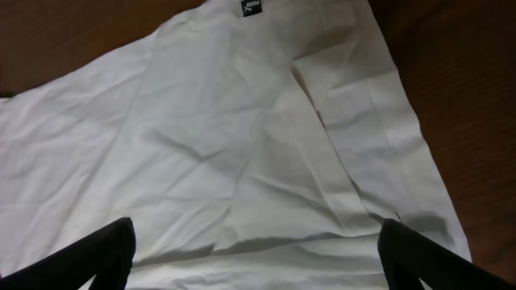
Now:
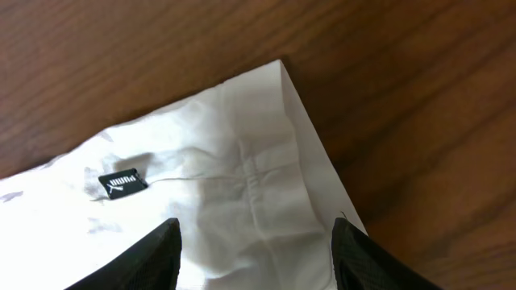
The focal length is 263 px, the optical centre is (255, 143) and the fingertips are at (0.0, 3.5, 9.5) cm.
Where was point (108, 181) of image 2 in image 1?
[245, 4]
